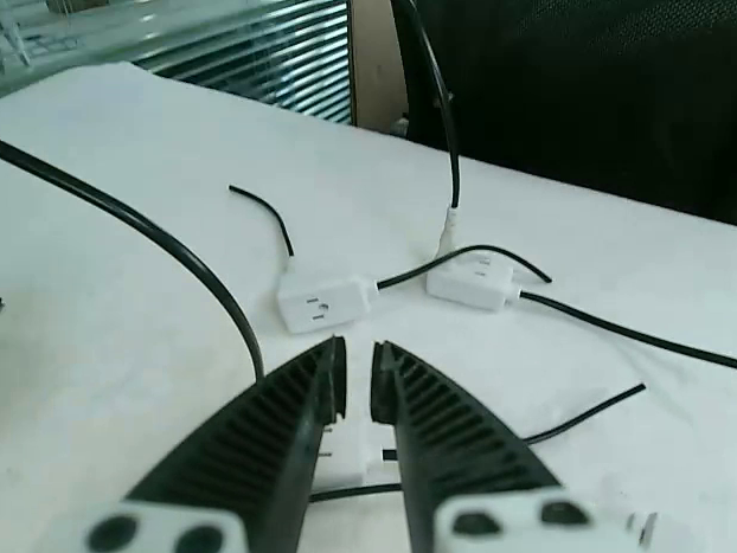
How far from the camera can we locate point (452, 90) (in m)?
0.572

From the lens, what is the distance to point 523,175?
1.549 feet

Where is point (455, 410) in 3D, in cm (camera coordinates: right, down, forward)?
(1.7, 2.6, 10.4)

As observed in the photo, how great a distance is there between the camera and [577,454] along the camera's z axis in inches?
10.15

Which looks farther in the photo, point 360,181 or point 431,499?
point 360,181

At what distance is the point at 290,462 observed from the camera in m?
0.094

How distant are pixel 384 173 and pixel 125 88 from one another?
39.3 centimetres

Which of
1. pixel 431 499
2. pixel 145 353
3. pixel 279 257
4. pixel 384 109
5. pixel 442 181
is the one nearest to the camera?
pixel 431 499

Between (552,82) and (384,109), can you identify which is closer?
(552,82)

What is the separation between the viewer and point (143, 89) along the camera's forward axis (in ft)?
2.158

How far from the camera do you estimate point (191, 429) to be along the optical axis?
0.272 m

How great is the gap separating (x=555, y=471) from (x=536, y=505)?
192mm

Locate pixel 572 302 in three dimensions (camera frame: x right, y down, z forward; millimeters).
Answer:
(129, 16, 342)

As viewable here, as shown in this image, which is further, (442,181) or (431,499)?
(442,181)

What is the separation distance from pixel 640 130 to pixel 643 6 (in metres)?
0.116

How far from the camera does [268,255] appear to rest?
0.386 m

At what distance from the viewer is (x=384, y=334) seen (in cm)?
32.1

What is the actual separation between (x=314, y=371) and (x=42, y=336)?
275 millimetres

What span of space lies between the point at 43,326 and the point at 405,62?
0.445 m

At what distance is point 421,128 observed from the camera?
643mm

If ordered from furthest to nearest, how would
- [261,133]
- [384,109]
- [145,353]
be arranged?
[384,109]
[261,133]
[145,353]

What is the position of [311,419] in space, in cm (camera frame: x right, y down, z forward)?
(-1.2, 2.9, 11.0)

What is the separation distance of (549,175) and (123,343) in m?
0.451
